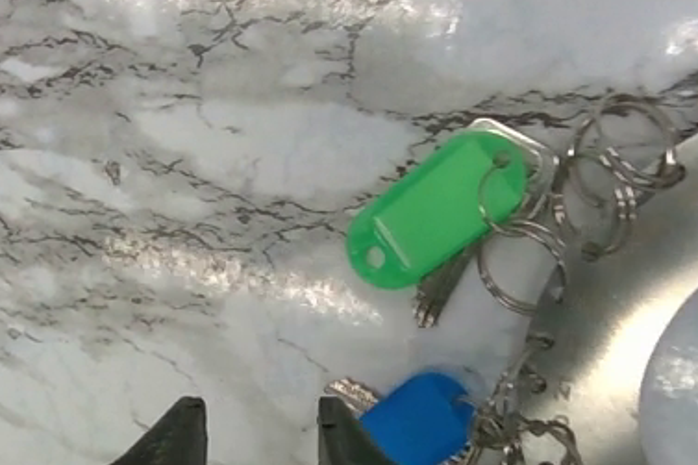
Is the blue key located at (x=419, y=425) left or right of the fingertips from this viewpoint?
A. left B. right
B.
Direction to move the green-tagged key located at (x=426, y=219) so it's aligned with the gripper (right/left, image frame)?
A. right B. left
B.
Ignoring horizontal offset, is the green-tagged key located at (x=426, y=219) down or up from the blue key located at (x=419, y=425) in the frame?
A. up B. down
A.
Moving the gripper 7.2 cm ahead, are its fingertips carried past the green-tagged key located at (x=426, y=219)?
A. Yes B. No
A.
